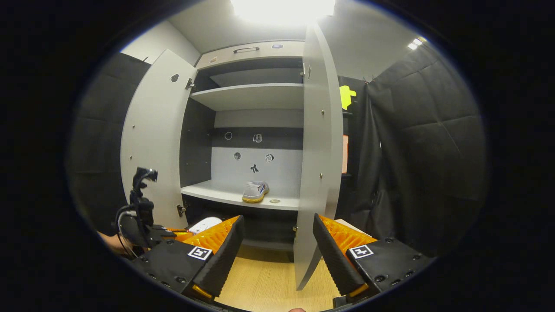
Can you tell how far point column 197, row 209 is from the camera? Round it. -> It's roughly 53 centimetres from the lens.
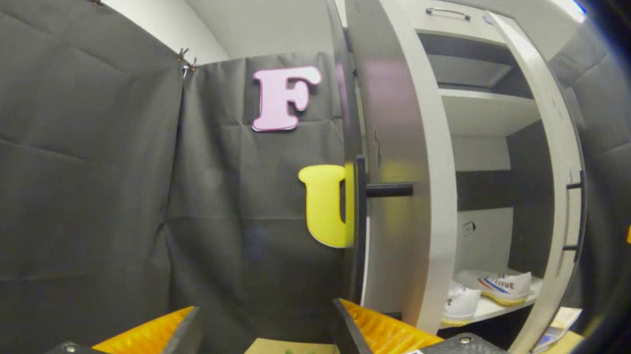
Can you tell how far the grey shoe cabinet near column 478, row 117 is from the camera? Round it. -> It's roughly 56 centimetres from the lens.
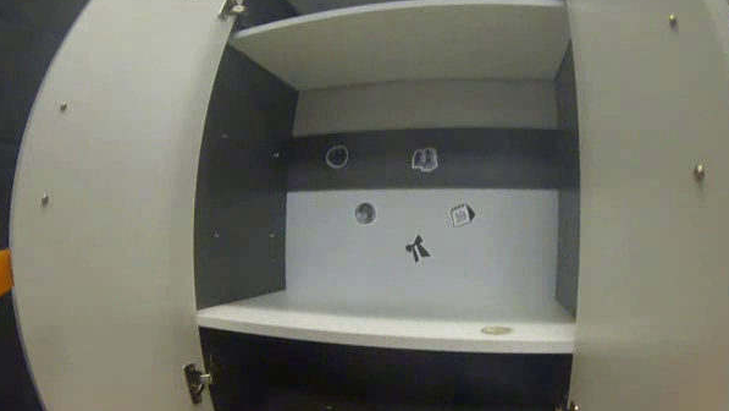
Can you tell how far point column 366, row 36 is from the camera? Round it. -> It's roughly 52 centimetres from the lens.
